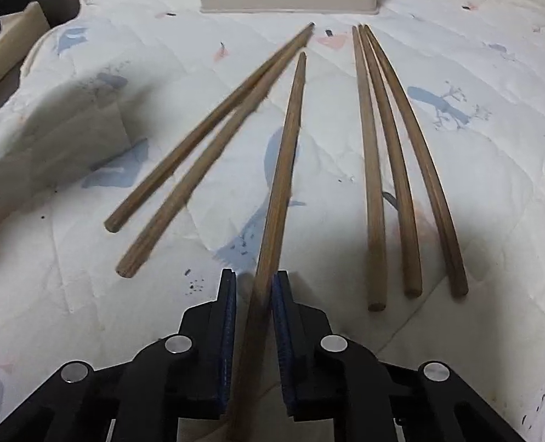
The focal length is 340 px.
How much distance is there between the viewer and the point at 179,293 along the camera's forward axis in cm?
13.5

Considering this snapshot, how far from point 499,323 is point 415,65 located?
0.629ft

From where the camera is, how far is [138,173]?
178mm

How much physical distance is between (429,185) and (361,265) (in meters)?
0.057

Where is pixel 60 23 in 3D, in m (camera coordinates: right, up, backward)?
(-0.356, 0.330, -0.413)

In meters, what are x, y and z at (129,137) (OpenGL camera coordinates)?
(-0.092, 0.053, -0.198)

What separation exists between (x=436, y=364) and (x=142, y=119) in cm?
21.4

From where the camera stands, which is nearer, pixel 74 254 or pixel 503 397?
pixel 503 397

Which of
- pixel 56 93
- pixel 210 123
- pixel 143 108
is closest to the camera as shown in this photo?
pixel 210 123

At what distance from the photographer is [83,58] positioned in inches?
10.98

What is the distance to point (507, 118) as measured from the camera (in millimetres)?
181

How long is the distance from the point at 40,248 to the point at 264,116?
0.151 meters

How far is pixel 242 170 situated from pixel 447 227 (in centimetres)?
10.4

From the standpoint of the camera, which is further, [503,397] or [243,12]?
[243,12]

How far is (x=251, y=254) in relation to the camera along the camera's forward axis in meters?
0.143

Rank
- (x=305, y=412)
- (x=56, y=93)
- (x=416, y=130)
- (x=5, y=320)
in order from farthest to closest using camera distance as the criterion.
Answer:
(x=56, y=93) > (x=416, y=130) > (x=5, y=320) > (x=305, y=412)

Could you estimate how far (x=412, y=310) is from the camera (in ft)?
0.398

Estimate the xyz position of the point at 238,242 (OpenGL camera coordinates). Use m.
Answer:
(-0.015, -0.010, -0.148)

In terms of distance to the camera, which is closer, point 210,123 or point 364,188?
point 364,188

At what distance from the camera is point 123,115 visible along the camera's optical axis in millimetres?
213

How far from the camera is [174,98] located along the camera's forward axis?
21.7 cm

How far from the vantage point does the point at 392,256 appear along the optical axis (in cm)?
13.5

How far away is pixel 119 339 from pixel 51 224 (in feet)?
0.281
